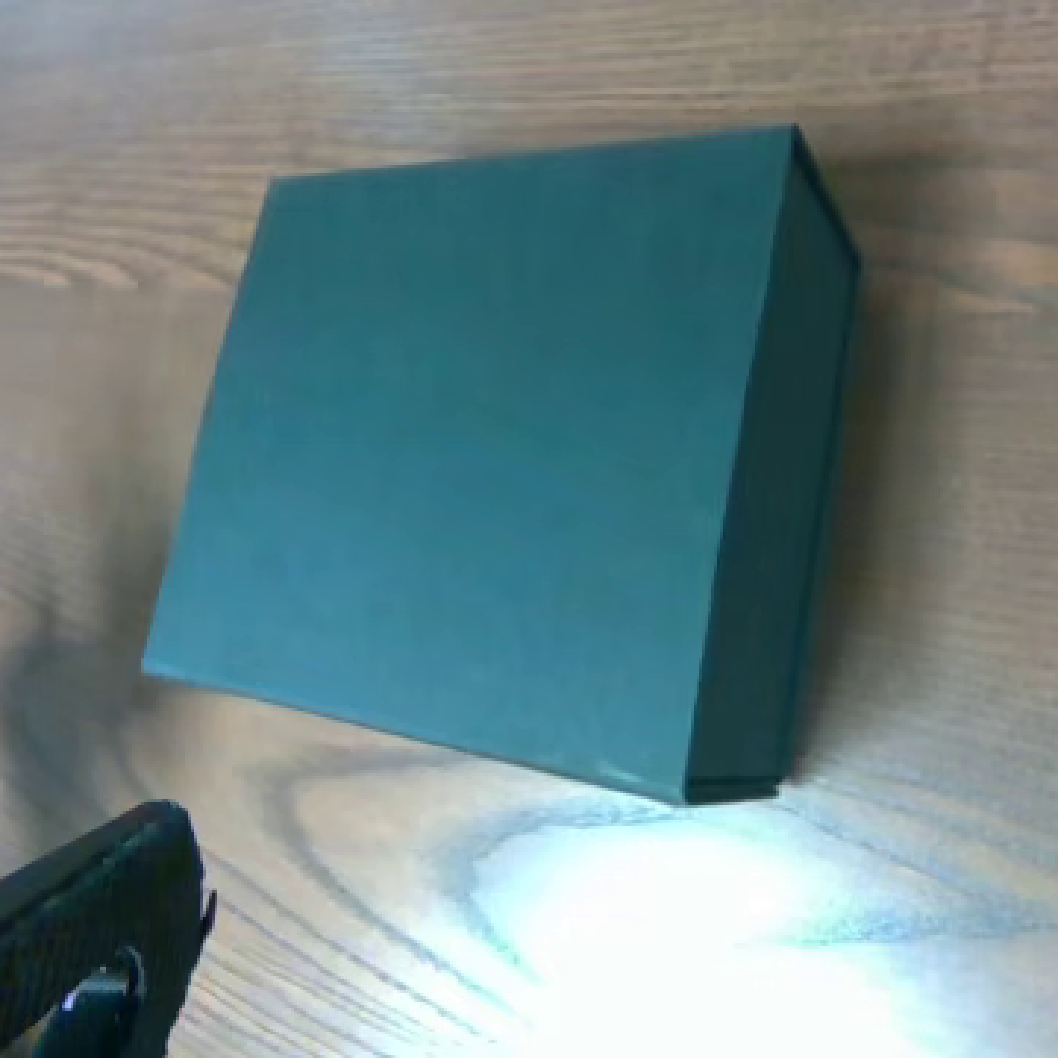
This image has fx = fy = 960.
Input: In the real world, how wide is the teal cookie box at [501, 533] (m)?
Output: 0.213 metres.
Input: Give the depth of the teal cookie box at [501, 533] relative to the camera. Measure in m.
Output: 0.264 metres.
